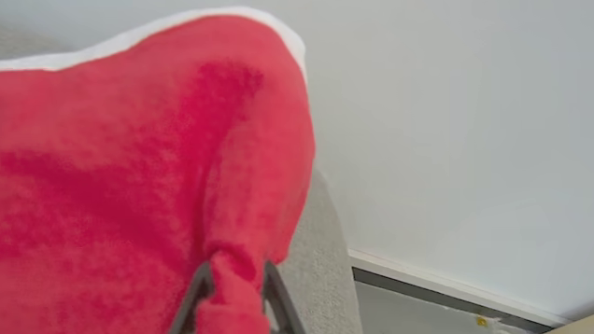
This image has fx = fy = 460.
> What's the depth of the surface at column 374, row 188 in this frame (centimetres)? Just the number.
54.1
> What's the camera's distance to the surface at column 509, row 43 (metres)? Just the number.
0.432
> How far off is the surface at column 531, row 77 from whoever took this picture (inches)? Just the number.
18.1
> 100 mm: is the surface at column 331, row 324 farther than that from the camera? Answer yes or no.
Yes
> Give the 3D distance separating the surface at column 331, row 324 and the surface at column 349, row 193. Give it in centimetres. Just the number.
28.7
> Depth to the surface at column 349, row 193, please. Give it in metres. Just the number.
0.544
